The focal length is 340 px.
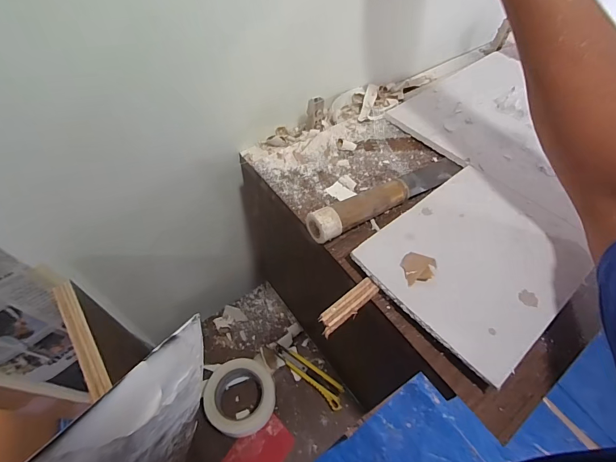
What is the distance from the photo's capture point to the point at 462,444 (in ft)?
5.357

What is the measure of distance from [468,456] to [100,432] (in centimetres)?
191.6

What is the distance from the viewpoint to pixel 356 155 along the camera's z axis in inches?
18.45

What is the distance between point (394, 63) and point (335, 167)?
0.844 feet

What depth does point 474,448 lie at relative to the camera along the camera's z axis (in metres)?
1.626

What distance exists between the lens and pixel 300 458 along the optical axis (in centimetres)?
57.4

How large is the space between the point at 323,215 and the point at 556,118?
23.0 cm

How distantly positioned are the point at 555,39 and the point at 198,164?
16.48 inches

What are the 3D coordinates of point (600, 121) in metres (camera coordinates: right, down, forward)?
(0.242, -0.091, 0.282)

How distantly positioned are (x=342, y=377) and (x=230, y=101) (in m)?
0.514

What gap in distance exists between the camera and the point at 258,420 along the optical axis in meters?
0.569

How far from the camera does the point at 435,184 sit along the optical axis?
0.425 meters

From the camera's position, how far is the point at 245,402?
0.620 m

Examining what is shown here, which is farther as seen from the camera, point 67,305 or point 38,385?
point 38,385

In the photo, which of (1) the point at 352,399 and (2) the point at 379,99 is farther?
(1) the point at 352,399

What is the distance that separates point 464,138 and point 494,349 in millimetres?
299

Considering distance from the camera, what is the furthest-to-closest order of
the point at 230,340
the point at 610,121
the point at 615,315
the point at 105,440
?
1. the point at 230,340
2. the point at 610,121
3. the point at 615,315
4. the point at 105,440

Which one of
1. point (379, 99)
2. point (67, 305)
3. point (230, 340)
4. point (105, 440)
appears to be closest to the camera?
point (105, 440)

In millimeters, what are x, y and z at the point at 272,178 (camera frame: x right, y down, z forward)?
(-46, -67, 437)

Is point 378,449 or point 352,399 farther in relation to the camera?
point 378,449

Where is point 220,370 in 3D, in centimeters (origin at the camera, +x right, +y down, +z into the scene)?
(-15.6, 24.8, 60.8)

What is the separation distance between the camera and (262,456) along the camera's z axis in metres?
0.571

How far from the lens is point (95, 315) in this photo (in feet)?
1.533
